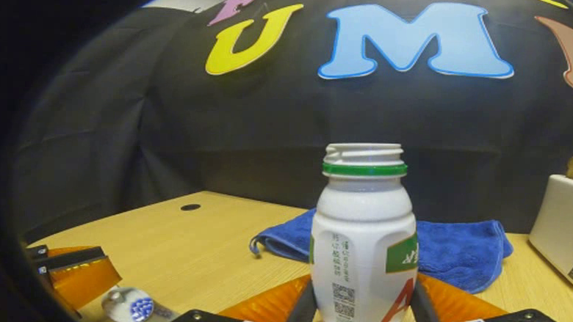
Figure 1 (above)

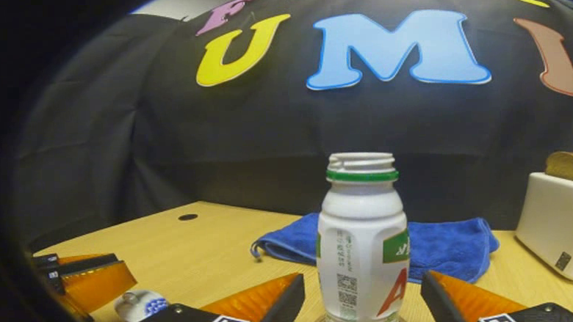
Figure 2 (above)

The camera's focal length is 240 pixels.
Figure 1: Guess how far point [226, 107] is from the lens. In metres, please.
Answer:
About 0.640m.
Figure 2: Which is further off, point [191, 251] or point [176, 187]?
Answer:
Point [176, 187].
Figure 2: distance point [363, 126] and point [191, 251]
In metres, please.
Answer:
About 0.417m.
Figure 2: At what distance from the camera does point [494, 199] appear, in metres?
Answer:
About 0.316m.
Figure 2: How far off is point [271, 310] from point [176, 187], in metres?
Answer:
About 0.797m.
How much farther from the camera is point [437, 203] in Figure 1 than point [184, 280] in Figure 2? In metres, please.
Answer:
0.083m.
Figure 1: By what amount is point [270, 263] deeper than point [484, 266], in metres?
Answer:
About 0.123m.
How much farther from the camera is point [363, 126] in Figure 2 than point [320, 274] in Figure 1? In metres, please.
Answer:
0.339m.
